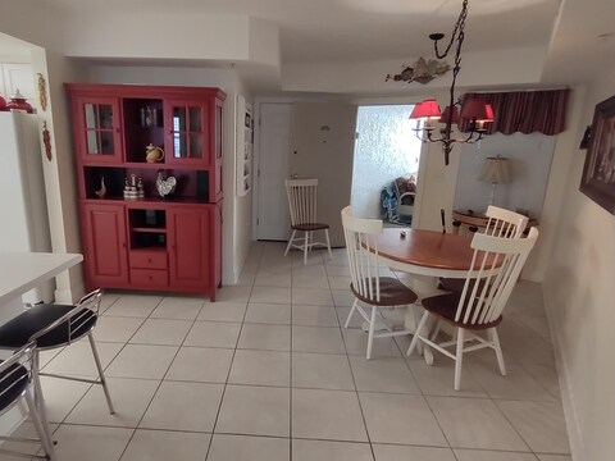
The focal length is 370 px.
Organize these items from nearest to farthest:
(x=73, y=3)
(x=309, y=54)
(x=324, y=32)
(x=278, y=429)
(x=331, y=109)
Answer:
(x=278, y=429) < (x=73, y=3) < (x=324, y=32) < (x=309, y=54) < (x=331, y=109)

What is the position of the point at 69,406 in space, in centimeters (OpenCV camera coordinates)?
(-131, 97, 191)

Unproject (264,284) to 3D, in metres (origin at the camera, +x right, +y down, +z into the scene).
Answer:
(-0.46, 0.56, 3.75)

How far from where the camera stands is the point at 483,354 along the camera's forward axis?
276 cm

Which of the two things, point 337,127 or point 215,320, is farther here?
point 337,127

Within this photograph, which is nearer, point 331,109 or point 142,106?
point 142,106

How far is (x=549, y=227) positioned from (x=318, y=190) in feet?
8.68

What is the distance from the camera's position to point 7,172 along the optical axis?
261 cm

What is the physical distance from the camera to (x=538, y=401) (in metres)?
2.29

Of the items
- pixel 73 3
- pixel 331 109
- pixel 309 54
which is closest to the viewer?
pixel 73 3

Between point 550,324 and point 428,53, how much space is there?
8.99 feet

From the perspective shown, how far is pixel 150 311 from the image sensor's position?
303 centimetres

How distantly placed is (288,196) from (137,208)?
1.99 m

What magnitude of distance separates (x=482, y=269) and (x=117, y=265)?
288cm

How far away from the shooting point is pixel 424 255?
2485 mm

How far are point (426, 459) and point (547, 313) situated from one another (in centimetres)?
231

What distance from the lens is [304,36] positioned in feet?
10.5

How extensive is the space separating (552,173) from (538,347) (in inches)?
80.2

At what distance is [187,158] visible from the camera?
3.05 meters

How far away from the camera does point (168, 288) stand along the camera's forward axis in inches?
127

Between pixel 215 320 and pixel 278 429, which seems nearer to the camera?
pixel 278 429

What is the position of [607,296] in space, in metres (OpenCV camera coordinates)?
(1.53, 0.34, 2.01)

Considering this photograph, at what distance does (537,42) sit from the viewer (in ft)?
11.2
